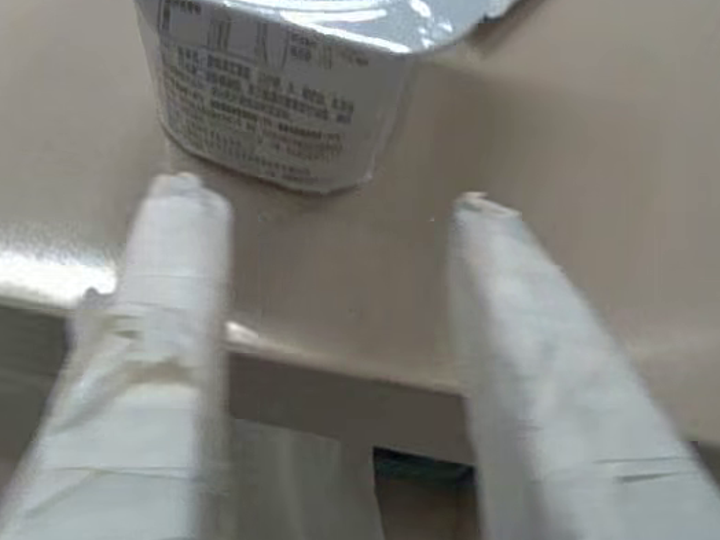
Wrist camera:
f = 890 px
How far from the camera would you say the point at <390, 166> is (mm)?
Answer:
Looks like 170mm.
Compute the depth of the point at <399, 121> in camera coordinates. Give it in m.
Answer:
I'd say 0.175m.
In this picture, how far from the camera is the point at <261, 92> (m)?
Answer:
Looks like 0.138m.
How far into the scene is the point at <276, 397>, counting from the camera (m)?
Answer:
It's about 0.170m away.
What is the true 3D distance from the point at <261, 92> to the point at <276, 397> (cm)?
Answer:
It's about 6.1cm.
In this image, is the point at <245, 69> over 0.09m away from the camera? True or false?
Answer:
True
